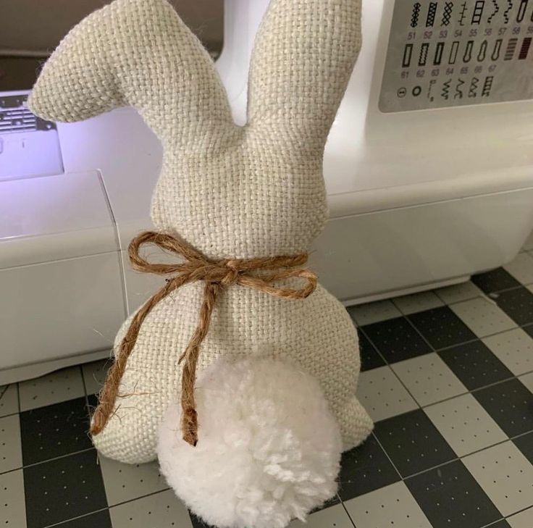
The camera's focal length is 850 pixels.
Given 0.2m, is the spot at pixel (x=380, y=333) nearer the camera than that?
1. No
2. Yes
1. No
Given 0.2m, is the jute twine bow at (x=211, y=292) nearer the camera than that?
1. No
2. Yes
1. No
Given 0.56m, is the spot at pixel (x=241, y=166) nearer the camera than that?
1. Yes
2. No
1. Yes
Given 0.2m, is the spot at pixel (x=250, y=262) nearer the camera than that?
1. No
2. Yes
1. No
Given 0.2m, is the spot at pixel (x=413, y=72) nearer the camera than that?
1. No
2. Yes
1. No
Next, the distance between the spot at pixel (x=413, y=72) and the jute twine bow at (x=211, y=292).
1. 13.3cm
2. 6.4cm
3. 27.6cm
1. 13.3cm
